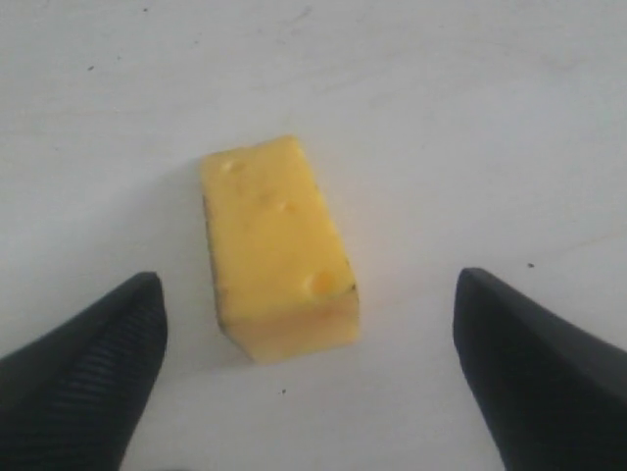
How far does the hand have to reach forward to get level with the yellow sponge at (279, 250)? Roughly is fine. About 0.01 metres.
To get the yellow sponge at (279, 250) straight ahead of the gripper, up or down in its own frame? Up.
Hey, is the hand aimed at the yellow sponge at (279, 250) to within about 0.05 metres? Yes.
